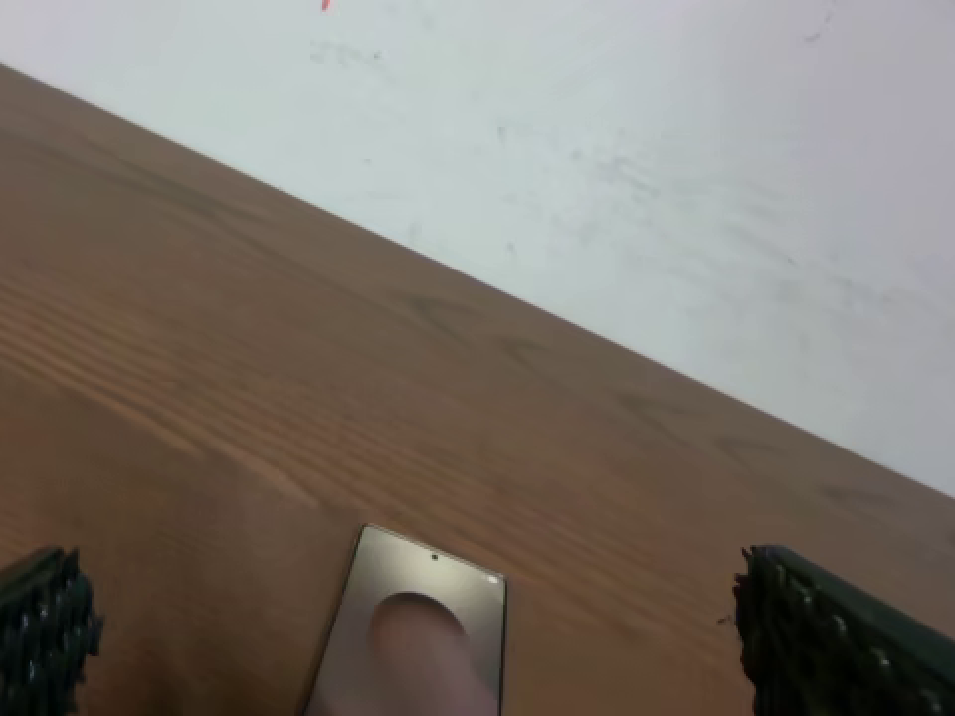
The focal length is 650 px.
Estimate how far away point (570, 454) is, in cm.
44.0
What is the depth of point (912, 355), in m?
0.590
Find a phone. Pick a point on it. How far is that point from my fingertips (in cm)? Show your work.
Where the fingertips would meet: pixel (404, 588), depth ≈ 9.5 cm
Phone: pixel (412, 655), depth ≈ 26.9 cm
Forward = object depth − fingertip depth = 26.9 − 9.5 = 17.4 cm
Right of the fingertips ≈ 0.2 cm
Down from the fingertips ≈ 9.0 cm
Straight-line distance = √(forward² + right² + down²) = √(17.4² + 0.2² + 9.0²) = 19.6 cm
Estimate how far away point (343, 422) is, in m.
0.375
